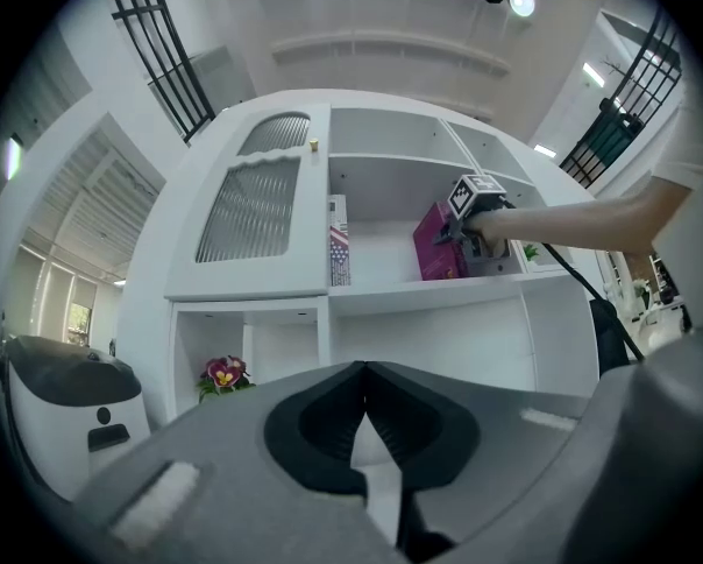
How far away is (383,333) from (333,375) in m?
0.411

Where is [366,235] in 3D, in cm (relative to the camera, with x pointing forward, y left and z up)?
(55.3, -4.6, 14.9)

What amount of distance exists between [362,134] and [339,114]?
11.3 cm

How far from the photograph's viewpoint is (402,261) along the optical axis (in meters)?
0.529

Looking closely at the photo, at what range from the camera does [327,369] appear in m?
0.096

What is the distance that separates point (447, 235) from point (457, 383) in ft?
1.161

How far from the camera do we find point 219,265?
0.243 metres

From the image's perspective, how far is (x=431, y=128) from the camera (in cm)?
48.9

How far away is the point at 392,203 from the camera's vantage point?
49.5cm

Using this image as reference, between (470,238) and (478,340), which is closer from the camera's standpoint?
(470,238)

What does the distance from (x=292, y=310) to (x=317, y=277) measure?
0.062 meters

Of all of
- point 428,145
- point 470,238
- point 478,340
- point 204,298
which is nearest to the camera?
point 204,298

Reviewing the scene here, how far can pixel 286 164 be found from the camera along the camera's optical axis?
321 millimetres

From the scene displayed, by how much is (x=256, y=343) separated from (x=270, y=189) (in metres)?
0.411

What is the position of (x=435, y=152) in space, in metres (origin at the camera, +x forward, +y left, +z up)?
(0.518, -0.308, 0.482)

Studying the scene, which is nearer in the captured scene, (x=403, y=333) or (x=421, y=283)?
(x=421, y=283)

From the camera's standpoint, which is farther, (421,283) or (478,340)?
(478,340)

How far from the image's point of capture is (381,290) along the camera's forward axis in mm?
251

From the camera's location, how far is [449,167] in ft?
1.186

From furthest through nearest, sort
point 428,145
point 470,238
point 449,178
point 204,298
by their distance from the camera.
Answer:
point 428,145 → point 449,178 → point 470,238 → point 204,298

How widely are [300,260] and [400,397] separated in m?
0.216

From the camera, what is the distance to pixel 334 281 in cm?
32.7

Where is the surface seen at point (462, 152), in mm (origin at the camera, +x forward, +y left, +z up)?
(384, -321, 379)
